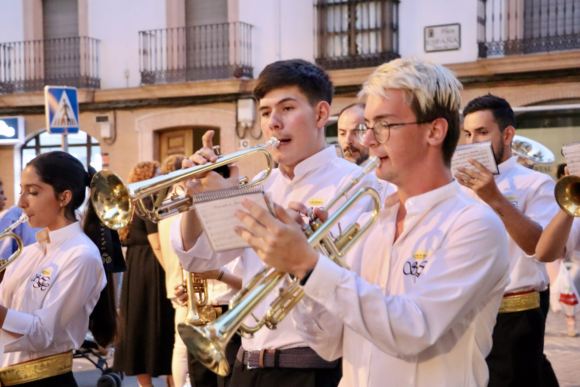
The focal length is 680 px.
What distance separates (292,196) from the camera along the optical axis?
3.00 m

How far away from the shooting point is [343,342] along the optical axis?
2.26 m

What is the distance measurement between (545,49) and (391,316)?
433 inches

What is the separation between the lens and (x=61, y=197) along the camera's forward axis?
141 inches

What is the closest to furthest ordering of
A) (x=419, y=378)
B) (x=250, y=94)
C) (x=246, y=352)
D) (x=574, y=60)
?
1. (x=419, y=378)
2. (x=246, y=352)
3. (x=574, y=60)
4. (x=250, y=94)

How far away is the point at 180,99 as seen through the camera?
45.9 feet

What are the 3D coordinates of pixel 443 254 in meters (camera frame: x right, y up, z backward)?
(0.45, -0.18, -2.01)

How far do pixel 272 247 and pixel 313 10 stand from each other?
39.5 ft

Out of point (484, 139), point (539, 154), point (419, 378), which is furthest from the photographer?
point (539, 154)

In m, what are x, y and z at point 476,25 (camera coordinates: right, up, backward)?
(3.28, 2.95, -11.93)

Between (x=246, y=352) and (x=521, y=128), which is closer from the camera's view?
(x=246, y=352)

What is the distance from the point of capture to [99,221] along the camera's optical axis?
3797 millimetres

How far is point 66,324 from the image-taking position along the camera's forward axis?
327cm

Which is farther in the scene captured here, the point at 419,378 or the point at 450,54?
the point at 450,54

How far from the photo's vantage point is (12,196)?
15.5 m

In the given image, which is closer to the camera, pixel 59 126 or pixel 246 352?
pixel 246 352

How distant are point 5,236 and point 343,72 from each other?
31.6 ft

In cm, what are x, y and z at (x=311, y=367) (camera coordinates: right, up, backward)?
(9, -69, -270)

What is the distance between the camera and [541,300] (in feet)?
14.0

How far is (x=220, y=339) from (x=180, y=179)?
0.90 meters

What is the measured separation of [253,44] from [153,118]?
2.67 meters

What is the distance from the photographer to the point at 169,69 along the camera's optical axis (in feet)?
46.1

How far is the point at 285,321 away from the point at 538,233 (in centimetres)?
167
